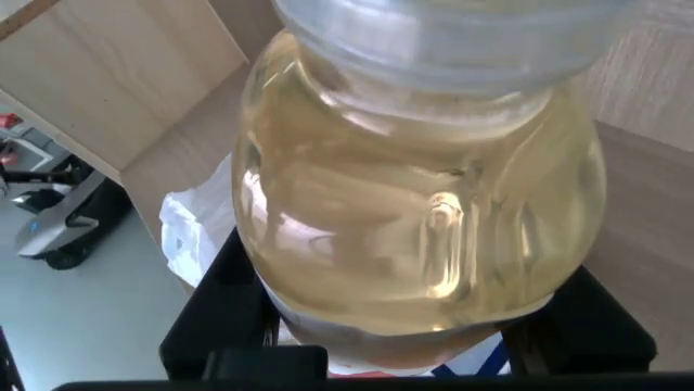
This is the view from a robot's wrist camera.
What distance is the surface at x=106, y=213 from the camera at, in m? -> Approximately 1.644 meters
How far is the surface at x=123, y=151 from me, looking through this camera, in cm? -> Approximately 65.9 centimeters
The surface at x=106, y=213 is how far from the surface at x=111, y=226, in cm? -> Approximately 8.0 centimeters
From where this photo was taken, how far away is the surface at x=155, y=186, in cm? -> Approximately 62.1 centimeters
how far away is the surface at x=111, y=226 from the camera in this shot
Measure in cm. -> Approximately 168.9 centimeters
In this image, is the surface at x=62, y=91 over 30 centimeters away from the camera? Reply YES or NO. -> YES
